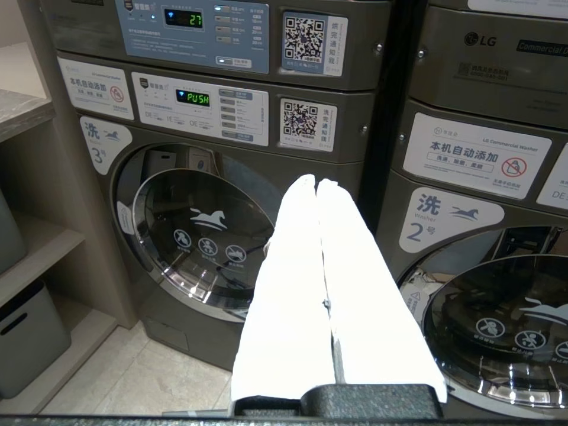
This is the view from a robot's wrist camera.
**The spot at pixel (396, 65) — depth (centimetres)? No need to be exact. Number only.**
63

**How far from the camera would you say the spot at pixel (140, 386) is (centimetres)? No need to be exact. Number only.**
124

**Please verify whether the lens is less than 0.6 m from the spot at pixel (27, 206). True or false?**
false

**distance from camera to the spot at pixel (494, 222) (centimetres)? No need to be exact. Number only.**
65

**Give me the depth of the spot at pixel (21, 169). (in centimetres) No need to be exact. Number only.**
108

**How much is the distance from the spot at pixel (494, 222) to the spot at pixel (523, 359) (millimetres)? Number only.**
367

